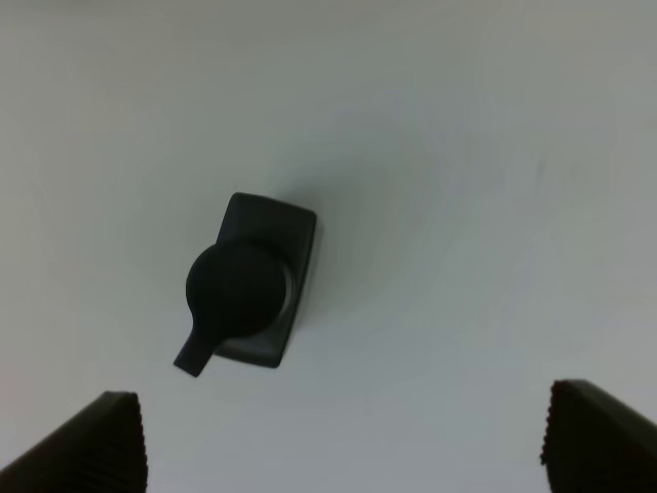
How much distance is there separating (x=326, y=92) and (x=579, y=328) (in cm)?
17.8

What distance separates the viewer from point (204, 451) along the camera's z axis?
0.321 m

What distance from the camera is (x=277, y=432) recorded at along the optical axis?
1.052ft

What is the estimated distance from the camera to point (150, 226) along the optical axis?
12.91 inches

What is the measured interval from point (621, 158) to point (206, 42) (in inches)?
8.85

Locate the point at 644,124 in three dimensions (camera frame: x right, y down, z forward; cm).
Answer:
(16.4, -6.0, 32.7)

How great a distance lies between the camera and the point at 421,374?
0.321 metres

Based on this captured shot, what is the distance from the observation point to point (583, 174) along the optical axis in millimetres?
326

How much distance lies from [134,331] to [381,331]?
12.7cm

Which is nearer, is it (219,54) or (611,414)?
(611,414)

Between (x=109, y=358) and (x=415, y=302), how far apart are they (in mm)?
161

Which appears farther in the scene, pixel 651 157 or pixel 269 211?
pixel 651 157

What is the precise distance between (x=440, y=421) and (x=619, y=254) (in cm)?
12.6

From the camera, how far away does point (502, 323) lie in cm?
32.2

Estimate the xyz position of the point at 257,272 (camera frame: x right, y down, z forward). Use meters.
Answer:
(-0.024, 0.011, 0.212)

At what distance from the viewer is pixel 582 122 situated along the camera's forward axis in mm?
327

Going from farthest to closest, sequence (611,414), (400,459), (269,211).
(400,459)
(269,211)
(611,414)

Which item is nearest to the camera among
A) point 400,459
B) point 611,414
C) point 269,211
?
point 611,414

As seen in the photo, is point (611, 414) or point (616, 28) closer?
point (611, 414)

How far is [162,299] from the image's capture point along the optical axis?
0.326 meters

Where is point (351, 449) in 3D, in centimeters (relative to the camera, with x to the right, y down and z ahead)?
(1.3, 10.6, 32.0)

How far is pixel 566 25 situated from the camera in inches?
12.97

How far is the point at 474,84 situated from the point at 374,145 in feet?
0.201
